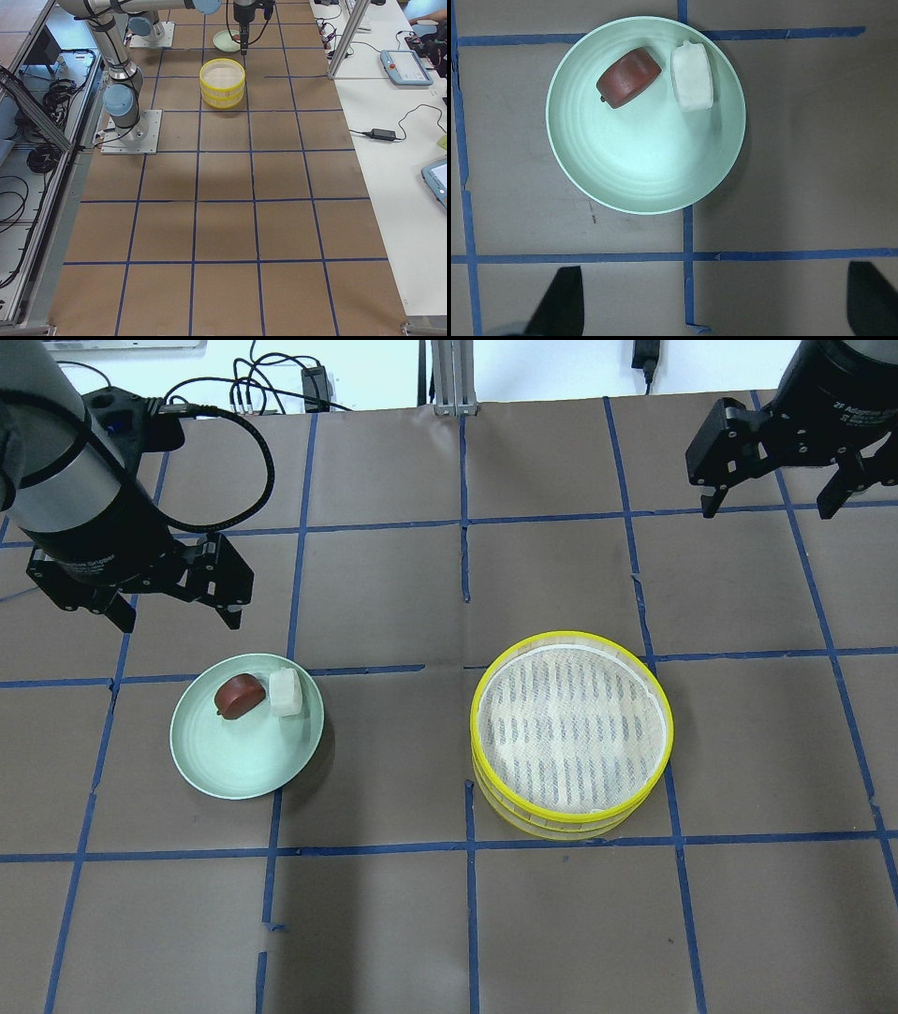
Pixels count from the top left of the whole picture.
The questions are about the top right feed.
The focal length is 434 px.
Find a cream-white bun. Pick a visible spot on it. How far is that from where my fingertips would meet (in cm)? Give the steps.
Where the fingertips would meet: pixel (711, 277), depth ≈ 16.0 cm
Cream-white bun: pixel (692, 75), depth ≈ 40.6 cm
Forward = object depth - fingertip depth = 40.6 - 16.0 = 24.6 cm
Right of the fingertips ≈ 0.1 cm
Down from the fingertips ≈ -10.0 cm
Straight-line distance = √(forward² + right² + down²) = √(24.6² + 0.1² + (-10.0)²) = 26.6 cm
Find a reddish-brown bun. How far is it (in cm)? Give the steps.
Position in the image: (629, 78)
Opposite edges: (600, 99), (652, 58)
Size in the image = √((652 - 600)² + (99 - 58)²) = 66 px
Physical size ≈ 6.4 cm
Depth = focal length × physical size / size in the image = 434 × 6.4 / 66 = 42.1 cm
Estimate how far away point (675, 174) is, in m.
0.459
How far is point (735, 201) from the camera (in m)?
0.470
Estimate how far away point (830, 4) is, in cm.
43.9
